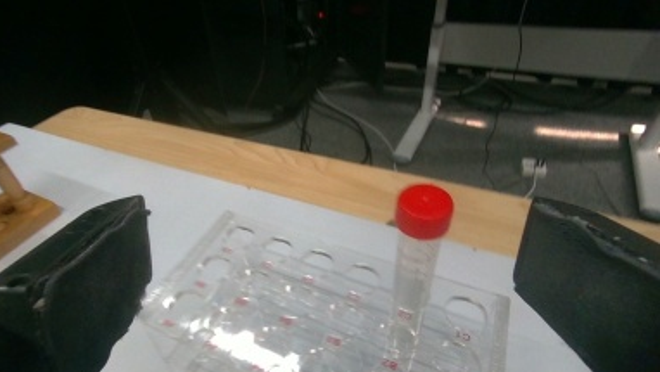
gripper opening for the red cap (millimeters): 18
